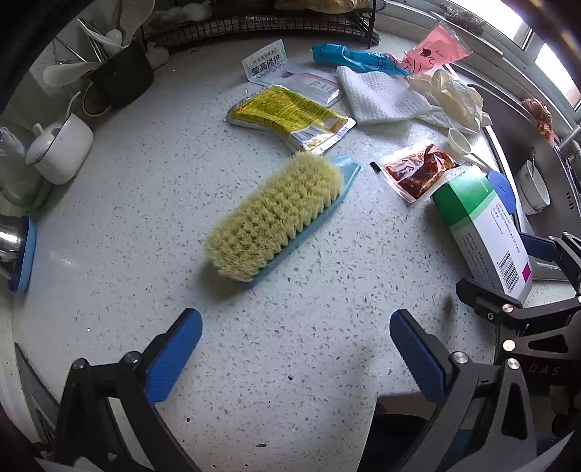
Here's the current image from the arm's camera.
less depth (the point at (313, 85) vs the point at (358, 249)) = point at (358, 249)
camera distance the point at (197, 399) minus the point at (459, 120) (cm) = -4.8
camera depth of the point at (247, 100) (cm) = 16.7
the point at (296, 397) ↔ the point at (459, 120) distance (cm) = 28.7
